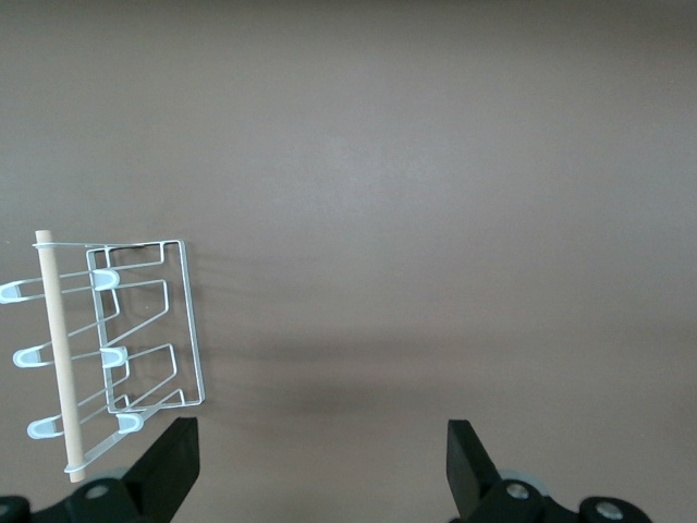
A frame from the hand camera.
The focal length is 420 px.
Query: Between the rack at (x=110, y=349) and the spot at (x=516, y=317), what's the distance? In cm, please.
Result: 49.3 centimetres.
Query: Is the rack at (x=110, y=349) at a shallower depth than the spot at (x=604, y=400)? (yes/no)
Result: Yes.
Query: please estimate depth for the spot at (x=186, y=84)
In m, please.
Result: 0.567 metres.
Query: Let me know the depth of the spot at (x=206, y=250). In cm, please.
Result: 58.0 centimetres.
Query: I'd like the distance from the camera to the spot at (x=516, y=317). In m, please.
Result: 0.575 metres.
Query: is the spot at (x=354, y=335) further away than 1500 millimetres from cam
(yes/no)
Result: No.
